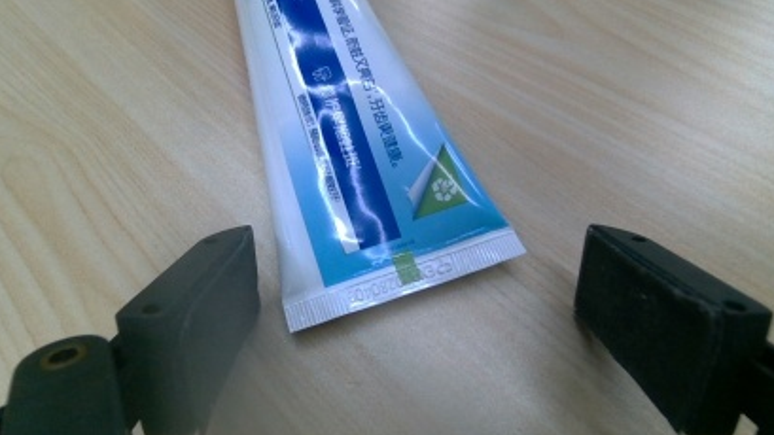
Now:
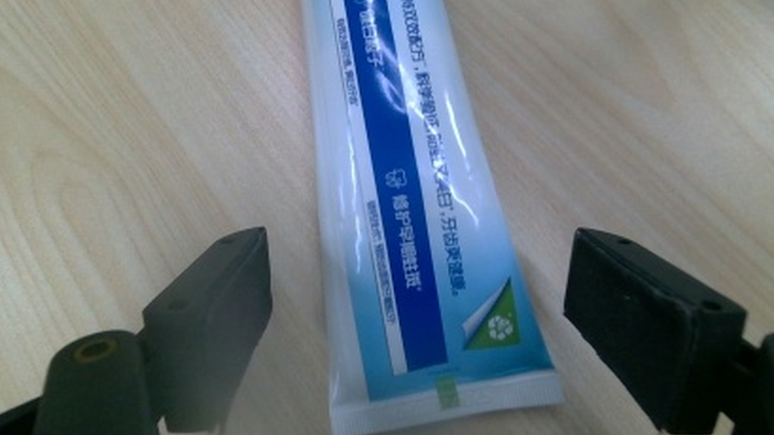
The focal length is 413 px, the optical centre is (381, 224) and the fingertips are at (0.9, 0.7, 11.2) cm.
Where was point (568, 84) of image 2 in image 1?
[472, 30]
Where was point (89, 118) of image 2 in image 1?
[39, 105]
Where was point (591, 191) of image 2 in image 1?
[511, 98]
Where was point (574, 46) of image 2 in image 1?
[471, 6]
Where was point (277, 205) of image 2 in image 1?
[221, 146]
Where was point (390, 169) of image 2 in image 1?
[316, 68]
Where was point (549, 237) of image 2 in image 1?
[482, 137]
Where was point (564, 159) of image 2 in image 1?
[481, 79]
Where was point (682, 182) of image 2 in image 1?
[589, 82]
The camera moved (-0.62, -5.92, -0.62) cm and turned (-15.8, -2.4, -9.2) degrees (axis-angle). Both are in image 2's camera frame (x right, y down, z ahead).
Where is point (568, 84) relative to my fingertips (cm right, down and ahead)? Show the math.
Match in image 1: (472, 30)
Lens distortion: small
With the camera's turn undone = (472, 30) rotated by (15.8, 2.4, 9.2) degrees = (556, -114)
Parallax in y = -114 - 84 = -198 px
Pixels from centre = -114 - 224 = -338 px
Depth = (focal length * move down - pixels from centre * move ahead) / parallax = (413 * (-5.92) - (-338) * (-0.62)) / (-198) = (-2444.96 - 209.56) / (-198) = -2654.52 / (-198) = 13.4 cm
Right of the camera = (x - centre x) * depth / focal length = (568 - 381) * 13.4 / 413 = 6.1 cm
Down from the camera = (y - centre y) * depth / focal length = (84 - 224) * 13.4 / 413 = -4.5 cm
From the fingertips = (right, down, depth) - fingertips = (6.1, -4.5, 13.4) - (0.9, 0.7, 11.2) = (5.2, -5.2, 2.2) cm
Would closing now pinch that exact spot? no
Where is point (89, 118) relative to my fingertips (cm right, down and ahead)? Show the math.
Match in image 1: (39, 105)
Lens distortion: small
With the camera's turn undone = (39, 105) rotated by (15.8, 2.4, 9.2) degrees = (55, -87)
Parallax in y = -87 - 118 = -205 px
Pixels from centre = -87 - 224 = -311 px
Depth = (focal length * move down - pixels from centre * move ahead) / parallax = (413 * (-5.92) - (-311) * (-0.62)) / (-205) = (-2444.96 - 192.82) / (-205) = -2637.78 / (-205) = 12.9 cm
Right of the camera = (x - centre x) * depth / focal length = (89 - 381) * 12.9 / 413 = -9.1 cm
Down from the camera = (y - centre y) * depth / focal length = (118 - 224) * 12.9 / 413 = -3.3 cm
From the fingertips = (right, down, depth) - fingertips = (-9.1, -3.3, 12.9) - (0.9, 0.7, 11.2) = (-10.0, -4.0, 1.7) cm
Would closing now pinch that exact spot? no
